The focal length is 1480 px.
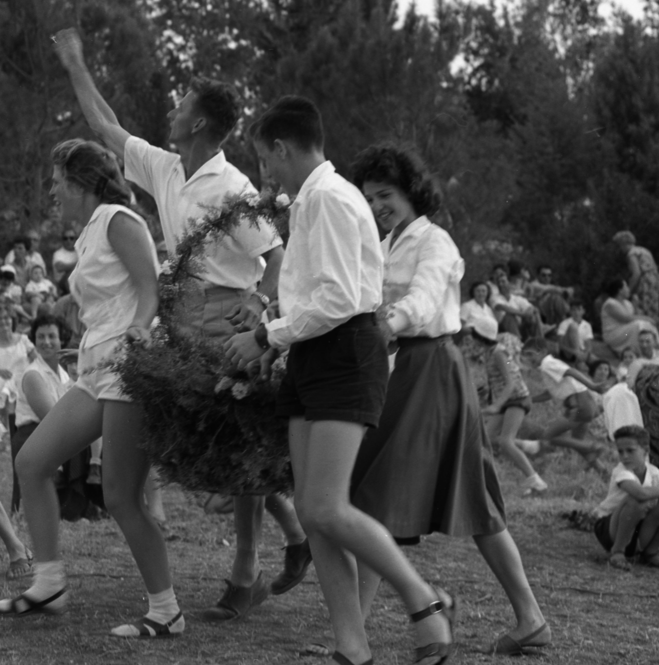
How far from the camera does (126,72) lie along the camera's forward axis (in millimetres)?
26186

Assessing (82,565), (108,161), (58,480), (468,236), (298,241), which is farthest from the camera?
(468,236)

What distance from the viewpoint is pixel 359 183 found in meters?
5.80

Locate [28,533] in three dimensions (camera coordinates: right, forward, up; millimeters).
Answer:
(-1483, 7274, -991)

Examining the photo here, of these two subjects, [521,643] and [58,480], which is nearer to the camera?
[521,643]

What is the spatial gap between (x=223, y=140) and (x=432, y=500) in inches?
65.4

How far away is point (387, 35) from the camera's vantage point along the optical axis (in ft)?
80.6

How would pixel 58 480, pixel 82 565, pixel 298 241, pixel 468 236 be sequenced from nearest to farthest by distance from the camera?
pixel 298 241 < pixel 82 565 < pixel 58 480 < pixel 468 236

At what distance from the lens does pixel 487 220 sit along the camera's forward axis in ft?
76.4

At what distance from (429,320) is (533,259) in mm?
19205

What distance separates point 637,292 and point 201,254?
497 inches

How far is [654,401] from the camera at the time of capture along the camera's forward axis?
983cm

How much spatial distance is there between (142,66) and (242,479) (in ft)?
71.6

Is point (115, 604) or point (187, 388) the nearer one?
point (187, 388)

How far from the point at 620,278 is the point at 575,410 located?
3085mm

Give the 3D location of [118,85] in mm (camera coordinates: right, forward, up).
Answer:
(-3708, 25773, 4353)

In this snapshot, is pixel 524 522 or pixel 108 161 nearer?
pixel 108 161

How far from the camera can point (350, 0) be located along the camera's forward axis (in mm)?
26594

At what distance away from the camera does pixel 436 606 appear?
4884 mm

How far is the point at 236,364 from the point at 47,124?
64.5ft

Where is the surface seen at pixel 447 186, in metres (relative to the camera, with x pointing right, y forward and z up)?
(1.80, 22.71, 2.25)

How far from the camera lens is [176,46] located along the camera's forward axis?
33.8m

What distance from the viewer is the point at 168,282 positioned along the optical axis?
5819 mm
